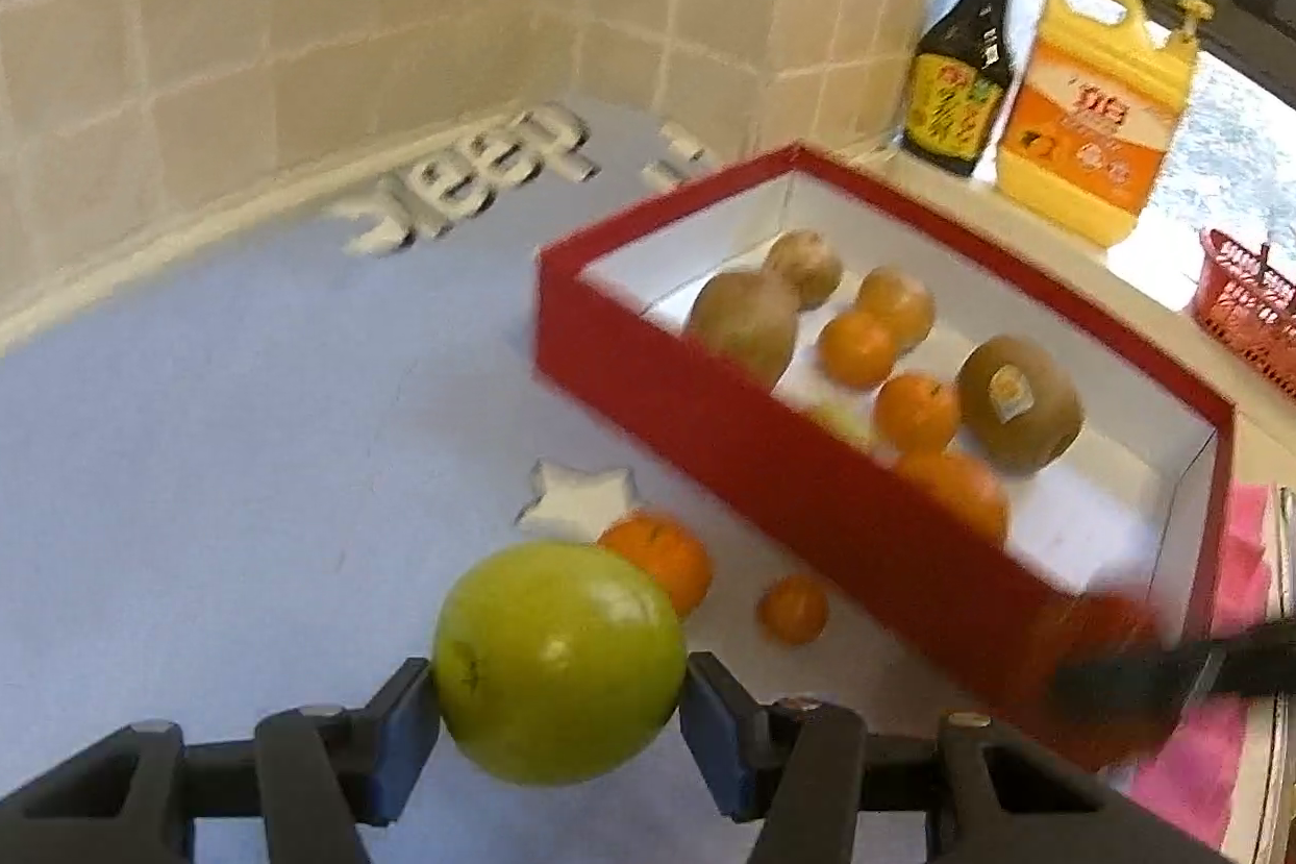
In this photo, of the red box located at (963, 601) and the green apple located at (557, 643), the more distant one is the red box.
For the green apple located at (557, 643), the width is 5 centimetres.
